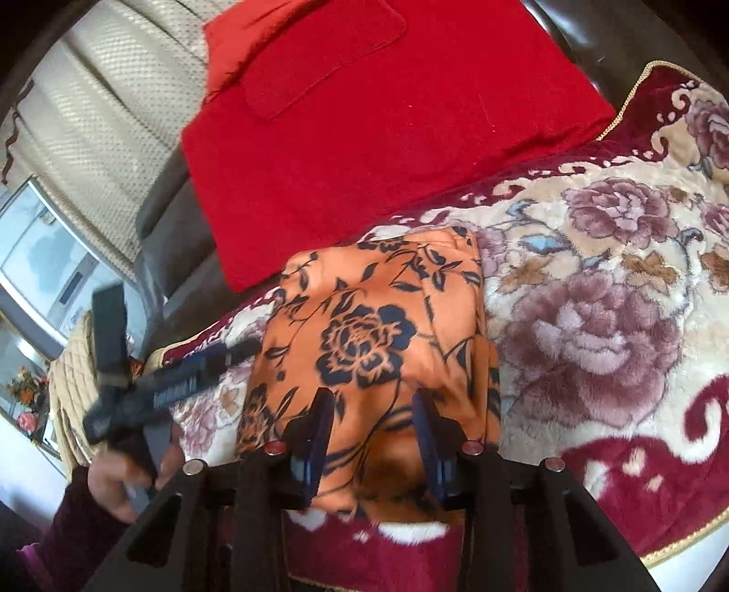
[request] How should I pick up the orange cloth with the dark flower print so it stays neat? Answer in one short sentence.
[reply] Grip all of its layers together and lift it gently so it doesn't come unfolded.
[request] Between the floral blanket near (592, 319) and point (240, 250), which is further from where the shot was taken? Tell me briefly.
[reply] Looks like point (240, 250).
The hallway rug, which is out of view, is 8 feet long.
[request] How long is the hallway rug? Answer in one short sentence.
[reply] The hallway rug is 8 feet long.
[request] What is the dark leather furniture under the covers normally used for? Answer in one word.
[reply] Sitting
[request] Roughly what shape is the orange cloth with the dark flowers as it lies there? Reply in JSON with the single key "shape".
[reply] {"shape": "rectangle"}
[request] how far is point (503, 476) from the floral blanket near (592, 319) in real life
Use centimeters. Tell me briefly.
[reply] About 14.4 centimetres.
